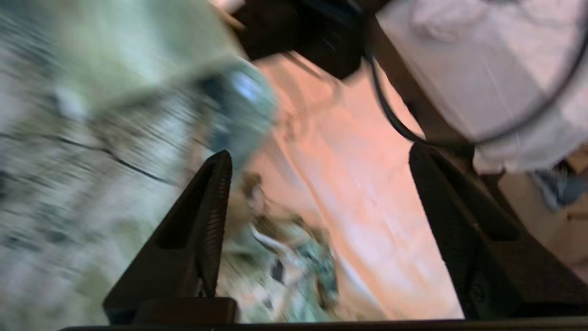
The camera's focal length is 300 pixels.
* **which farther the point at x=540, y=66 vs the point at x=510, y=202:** the point at x=510, y=202
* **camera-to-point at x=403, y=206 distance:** 0.388m
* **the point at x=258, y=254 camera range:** 0.292m
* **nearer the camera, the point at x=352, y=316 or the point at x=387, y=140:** the point at x=352, y=316
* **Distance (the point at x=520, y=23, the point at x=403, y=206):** 0.659m
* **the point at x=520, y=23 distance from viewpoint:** 0.722m
